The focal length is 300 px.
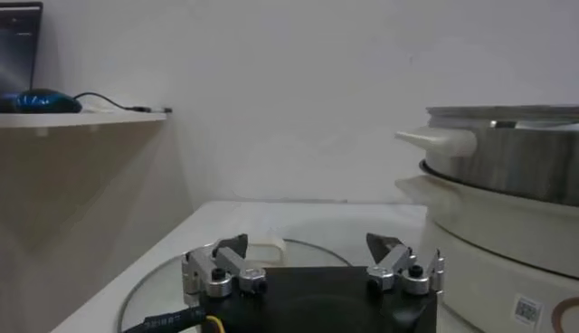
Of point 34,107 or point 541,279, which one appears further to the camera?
point 34,107

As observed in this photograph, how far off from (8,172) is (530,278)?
1038mm

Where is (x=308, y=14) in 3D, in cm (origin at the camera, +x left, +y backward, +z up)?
(-3.3, -62.5, 32.8)

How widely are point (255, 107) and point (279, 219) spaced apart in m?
0.26

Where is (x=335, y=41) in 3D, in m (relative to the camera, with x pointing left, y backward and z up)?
(-0.091, -0.632, 0.273)

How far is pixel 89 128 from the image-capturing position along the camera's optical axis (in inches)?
27.93

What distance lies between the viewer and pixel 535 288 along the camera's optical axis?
0.23 m

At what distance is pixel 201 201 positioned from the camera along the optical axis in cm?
73.0

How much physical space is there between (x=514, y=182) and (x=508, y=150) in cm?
2.6

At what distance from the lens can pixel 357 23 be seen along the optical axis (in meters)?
0.62

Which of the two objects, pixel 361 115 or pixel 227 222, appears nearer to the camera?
pixel 227 222

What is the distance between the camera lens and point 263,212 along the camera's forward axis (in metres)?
0.64

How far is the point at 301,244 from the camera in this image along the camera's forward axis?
47.6 centimetres

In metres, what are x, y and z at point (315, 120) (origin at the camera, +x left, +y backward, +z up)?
(-0.052, -0.672, 0.109)

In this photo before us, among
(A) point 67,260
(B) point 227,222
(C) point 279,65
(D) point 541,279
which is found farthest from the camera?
(A) point 67,260

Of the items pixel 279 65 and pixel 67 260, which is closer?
pixel 279 65

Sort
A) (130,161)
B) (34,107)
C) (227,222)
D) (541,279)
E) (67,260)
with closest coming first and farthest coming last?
(541,279) → (34,107) → (227,222) → (130,161) → (67,260)

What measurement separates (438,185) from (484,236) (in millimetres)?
63

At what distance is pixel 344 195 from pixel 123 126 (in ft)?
1.80

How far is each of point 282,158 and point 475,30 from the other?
485mm

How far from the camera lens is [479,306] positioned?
270 mm

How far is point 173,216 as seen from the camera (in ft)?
2.43

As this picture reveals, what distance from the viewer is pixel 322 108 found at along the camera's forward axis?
2.180ft
